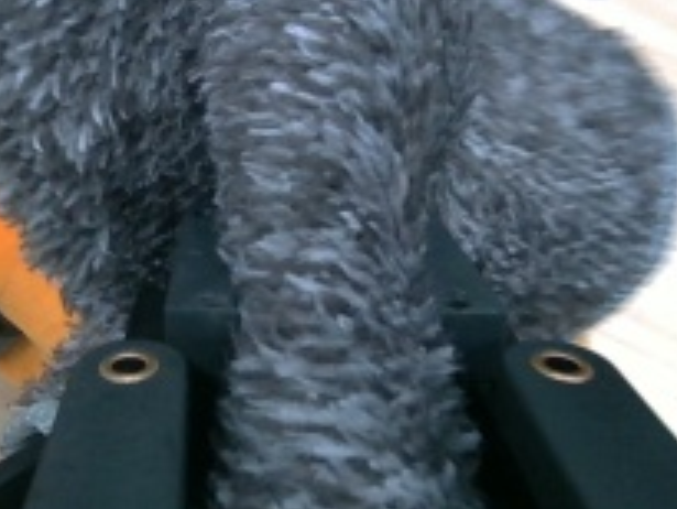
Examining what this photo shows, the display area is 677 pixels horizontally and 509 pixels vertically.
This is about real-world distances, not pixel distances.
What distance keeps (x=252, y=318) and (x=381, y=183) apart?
0.80 inches

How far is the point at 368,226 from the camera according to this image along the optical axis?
77 mm

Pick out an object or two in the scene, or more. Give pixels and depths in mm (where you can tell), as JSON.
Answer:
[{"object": "grey plush", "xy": [318, 107], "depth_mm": 77}, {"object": "orange plush", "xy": [1, 282]}]

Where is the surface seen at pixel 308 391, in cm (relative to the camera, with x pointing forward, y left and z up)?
(7.0, 0.3, -1.3)

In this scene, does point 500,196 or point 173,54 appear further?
point 500,196

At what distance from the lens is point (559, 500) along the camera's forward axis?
0.200 feet

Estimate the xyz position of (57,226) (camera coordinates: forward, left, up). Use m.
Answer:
(0.085, 0.035, 0.003)

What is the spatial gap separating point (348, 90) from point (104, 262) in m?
0.038

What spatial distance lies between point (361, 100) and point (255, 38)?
1.4 cm

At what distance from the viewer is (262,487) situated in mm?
66

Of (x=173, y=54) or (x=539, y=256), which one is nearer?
(x=173, y=54)

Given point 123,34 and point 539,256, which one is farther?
point 539,256

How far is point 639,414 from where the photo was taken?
2.69 inches

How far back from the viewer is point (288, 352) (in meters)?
0.072

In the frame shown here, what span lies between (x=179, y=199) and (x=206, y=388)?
0.026 metres

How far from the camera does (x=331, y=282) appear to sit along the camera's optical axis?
74 mm

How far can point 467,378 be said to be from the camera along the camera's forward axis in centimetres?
8.0

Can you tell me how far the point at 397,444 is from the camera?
69 millimetres
